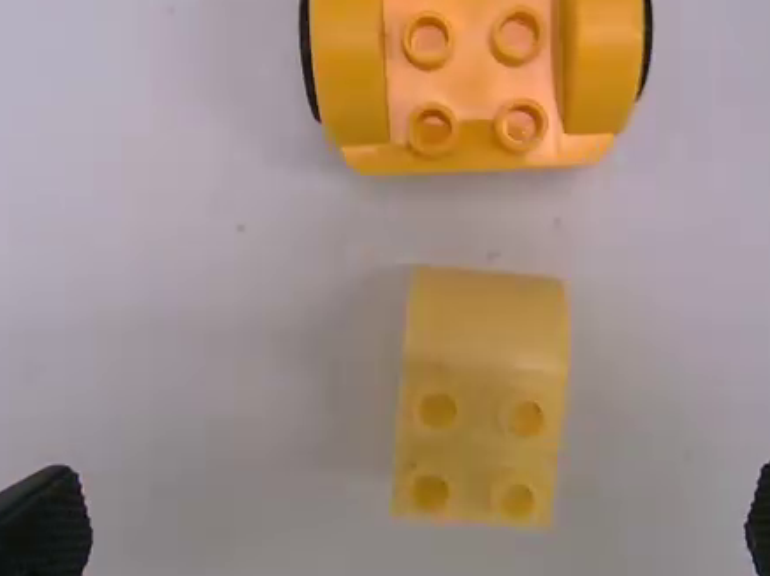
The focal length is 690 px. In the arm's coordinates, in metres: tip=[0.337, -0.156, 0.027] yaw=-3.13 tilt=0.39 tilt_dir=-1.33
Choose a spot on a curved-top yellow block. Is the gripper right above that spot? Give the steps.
Curved-top yellow block: at (480, 394)
Spot straight below the gripper: (439, 415)
Gap right in the image: about 0.008 m
Gap up in the image: about 0.004 m
Image right, in the arm's axes = (cos(yaw), sin(yaw)) = (cos(-3.13), sin(-3.13)) = (-1.000, -0.012)
Image up, in the arm's axes = (-sin(yaw), cos(yaw)) = (0.012, -1.000)
Move = gap right * image right + gap up * image up = 0.008 * (-1.000, -0.012) + 0.004 * (0.012, -1.000) = (-0.008, -0.004) m
New position = tip + move = (0.337, -0.156) + (-0.008, -0.004) = (0.329, -0.160) m
Length of the move = sqrt((-0.008)^2 + (-0.004)^2) = 0.009 m
Lined up (within 0.02 m)? 0.009 < 0.02, so yes
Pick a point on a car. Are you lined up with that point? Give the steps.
Car: at (473, 53)
Spot straight below the gripper: (439, 415)
Gap right in the image: about 0.007 m
Gap up in the image: about 0.067 m
Image right, in the arm's axes = (cos(yaw), sin(yaw)) = (cos(-3.13), sin(-3.13)) = (-1.000, -0.012)
Image up, in the arm's axes = (-sin(yaw), cos(yaw)) = (0.012, -1.000)
Move = gap right * image right + gap up * image up = 0.007 * (-1.000, -0.012) + 0.067 * (0.012, -1.000) = (-0.006, -0.067) m
New position = tip + move = (0.337, -0.156) + (-0.006, -0.067) = (0.331, -0.223) m
Length of the move = sqrt((-0.006)^2 + (-0.067)^2) = 0.067 m
Lined up (within 0.02 m)? 0.067 >= 0.02, so no
